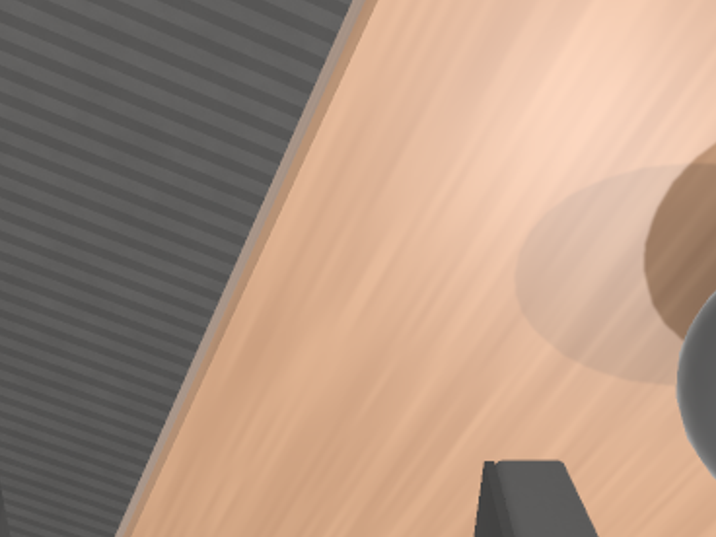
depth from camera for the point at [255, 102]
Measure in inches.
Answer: Depth: 41.9in.
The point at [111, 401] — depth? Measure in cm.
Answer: Roughly 132.9cm.
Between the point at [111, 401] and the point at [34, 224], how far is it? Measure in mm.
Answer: My estimate is 285mm.
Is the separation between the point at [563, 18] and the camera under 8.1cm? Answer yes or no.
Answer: No
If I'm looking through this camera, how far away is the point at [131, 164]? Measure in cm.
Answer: Its depth is about 111.7cm.
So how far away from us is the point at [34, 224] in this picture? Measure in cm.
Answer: 117.1cm, roughly.
